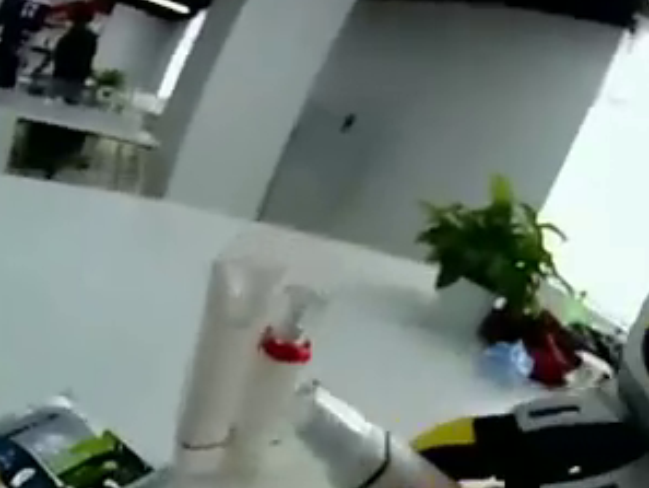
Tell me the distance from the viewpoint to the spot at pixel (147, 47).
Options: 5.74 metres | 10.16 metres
5.74 metres
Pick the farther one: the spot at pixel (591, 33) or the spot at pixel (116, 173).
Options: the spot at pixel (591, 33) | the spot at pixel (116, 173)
the spot at pixel (116, 173)
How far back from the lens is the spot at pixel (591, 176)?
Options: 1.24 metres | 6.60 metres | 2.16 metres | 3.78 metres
2.16 metres
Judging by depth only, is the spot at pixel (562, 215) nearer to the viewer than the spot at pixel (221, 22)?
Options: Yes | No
Yes
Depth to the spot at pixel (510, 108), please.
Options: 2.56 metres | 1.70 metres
2.56 metres
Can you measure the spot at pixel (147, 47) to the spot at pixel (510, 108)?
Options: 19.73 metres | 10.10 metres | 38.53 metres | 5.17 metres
5.17 metres
